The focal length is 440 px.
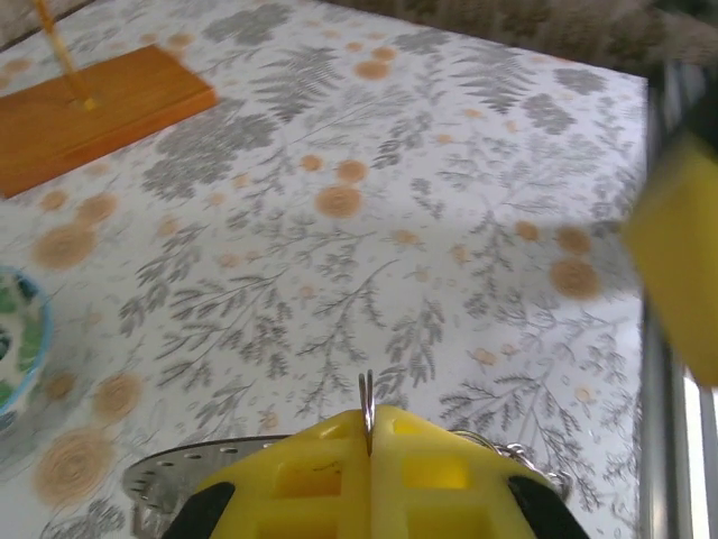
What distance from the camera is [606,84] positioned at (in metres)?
0.514

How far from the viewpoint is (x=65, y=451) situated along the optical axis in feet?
0.826

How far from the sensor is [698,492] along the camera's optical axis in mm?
255

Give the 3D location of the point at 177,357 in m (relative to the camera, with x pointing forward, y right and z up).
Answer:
(0.289, -0.123, -0.058)

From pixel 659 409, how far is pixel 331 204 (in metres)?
0.282

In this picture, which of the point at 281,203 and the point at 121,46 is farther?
the point at 121,46

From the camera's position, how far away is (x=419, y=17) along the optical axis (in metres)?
0.623

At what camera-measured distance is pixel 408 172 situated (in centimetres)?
40.6

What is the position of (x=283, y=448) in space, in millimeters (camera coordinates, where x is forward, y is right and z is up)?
(74, -13, -30)

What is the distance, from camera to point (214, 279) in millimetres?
327

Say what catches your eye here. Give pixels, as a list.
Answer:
- keyring (518, 453)

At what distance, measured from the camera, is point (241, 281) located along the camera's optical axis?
0.327 m

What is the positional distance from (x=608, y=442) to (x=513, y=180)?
0.236 metres

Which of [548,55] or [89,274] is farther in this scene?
[548,55]

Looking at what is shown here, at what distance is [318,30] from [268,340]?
43.8 cm

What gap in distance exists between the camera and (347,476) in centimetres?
6.6

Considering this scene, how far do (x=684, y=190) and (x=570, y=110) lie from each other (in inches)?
18.80

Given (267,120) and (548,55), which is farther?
(548,55)
